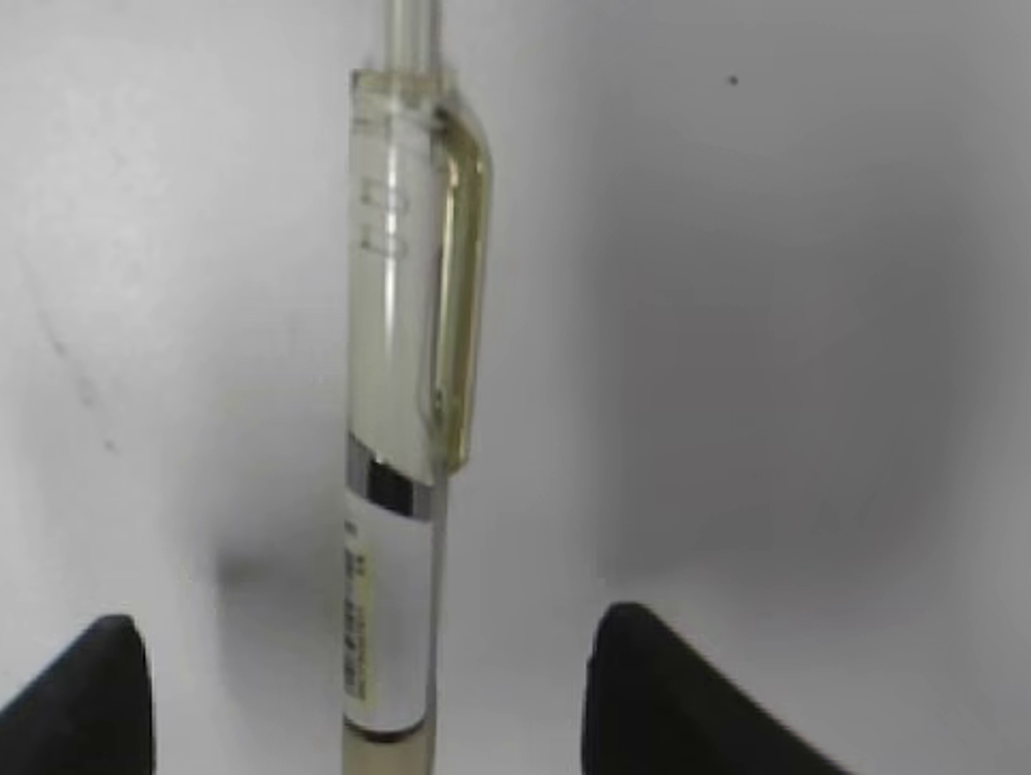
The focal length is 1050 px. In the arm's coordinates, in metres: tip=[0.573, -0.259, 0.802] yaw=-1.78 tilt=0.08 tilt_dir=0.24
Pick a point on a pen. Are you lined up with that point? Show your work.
Pen: at (418, 150)
Where the gripper would land: (375, 636)
Error right in the image ≈ 0.004 m
Error up in the image ≈ 0.060 m
Image right, in the arm's axes = (cos(yaw), sin(yaw)) = (cos(-1.78), sin(-1.78)) = (-0.208, -0.978)
Image up, in the arm's axes = (-sin(yaw), cos(yaw)) = (0.978, -0.208)
Move = error right × image right + error up × image up = 0.004 × (-0.208, -0.978) + 0.060 × (0.978, -0.208) = (0.058, -0.016) m
New position = tip + move = (0.573, -0.259) + (0.058, -0.016) = (0.631, -0.275) m
Length of the move = √(0.058² + (-0.016)²) = 0.060 m
Lined up (within 0.02 m)? 0.060 ≥ 0.02, so no
